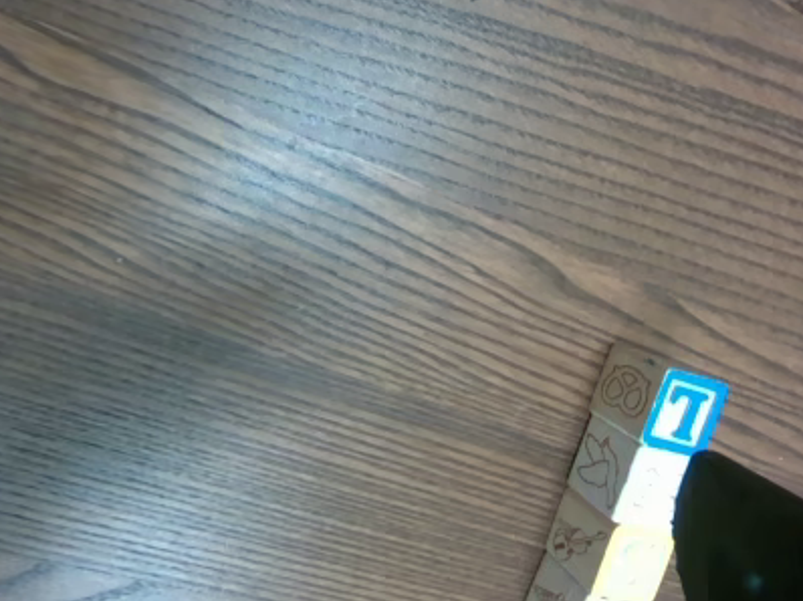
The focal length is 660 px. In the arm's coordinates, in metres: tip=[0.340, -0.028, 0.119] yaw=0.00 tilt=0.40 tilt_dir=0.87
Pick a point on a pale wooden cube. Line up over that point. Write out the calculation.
Pale wooden cube: pixel (614, 557)
Spot straight below the gripper: (219, 300)
Error right in the image ≈ 0.140 m
Error up in the image ≈ -0.098 m
Image right, in the arm's axes = (cos(yaw), sin(yaw)) = (cos(0.00), sin(0.00)) = (1.000, 0.000)
Image up, in the arm's axes = (-sin(yaw), cos(yaw)) = (0.000, 1.000)
Move = error right * image right + error up * image up = 0.140 * (1.000, 0.000) + (-0.098) * (0.000, 1.000) = (0.140, -0.098) m
Target = tip + move = (0.340, -0.028) + (0.140, -0.098) = (0.480, -0.126) m
Distance to move = sqrt(0.140^2 + (-0.098)^2) = 0.171 m
Lined up before the move (within 0.02 m)? 0.171 >= 0.02, so no
